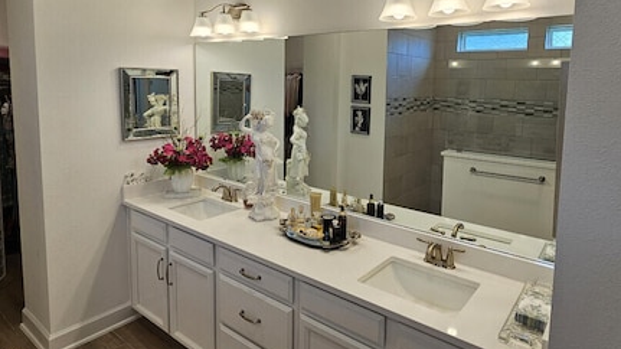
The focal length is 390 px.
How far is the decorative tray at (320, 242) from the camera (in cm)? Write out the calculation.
Opposite edges: (279, 229), (355, 243)
Physical size ~ 37.6 cm
Size in pixels = sqrt((355 - 279)**2 + (243 - 229)**2) = 77 px
Distance = focal length * physical size / size in pixels = 390 * 37.6 / 77 = 190.4 cm
